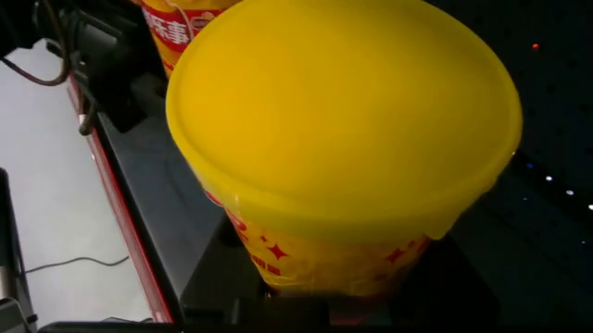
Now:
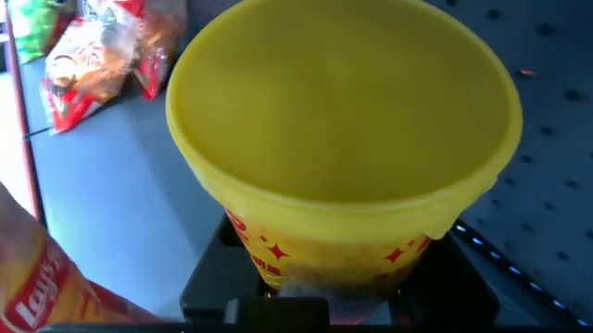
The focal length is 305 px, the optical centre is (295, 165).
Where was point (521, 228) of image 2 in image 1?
[554, 132]
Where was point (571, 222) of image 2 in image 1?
out of view
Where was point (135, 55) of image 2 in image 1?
out of view
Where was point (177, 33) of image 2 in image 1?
out of view
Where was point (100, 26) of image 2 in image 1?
out of view
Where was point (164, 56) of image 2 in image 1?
out of view
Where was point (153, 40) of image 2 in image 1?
out of view
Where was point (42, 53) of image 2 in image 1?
out of view
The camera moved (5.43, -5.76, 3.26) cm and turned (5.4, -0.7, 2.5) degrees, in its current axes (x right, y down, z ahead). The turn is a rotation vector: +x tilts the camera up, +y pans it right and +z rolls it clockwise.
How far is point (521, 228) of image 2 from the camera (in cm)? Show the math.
Same point in image 1: (554, 132)
Lens distortion: small
With the camera's turn undone = (554, 132) rotated by (-5.4, 0.7, -2.5) degrees = (557, 149)
Shift in y = 149 - 228 = -79 px
Pixels from centre = 149 - 165 = -16 px
Depth = (focal length * move down - pixels from centre * move ahead) / shift = (305 * (-5.76) - (-16) * 3.26) / (-79) = (-1756.8 - (-52.16)) / (-79) = -1704.64 / (-79) = 21.6 cm
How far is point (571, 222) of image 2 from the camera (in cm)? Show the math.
Same point in image 1: out of view, so can't triangulate
Estimated depth: about 18.3 cm
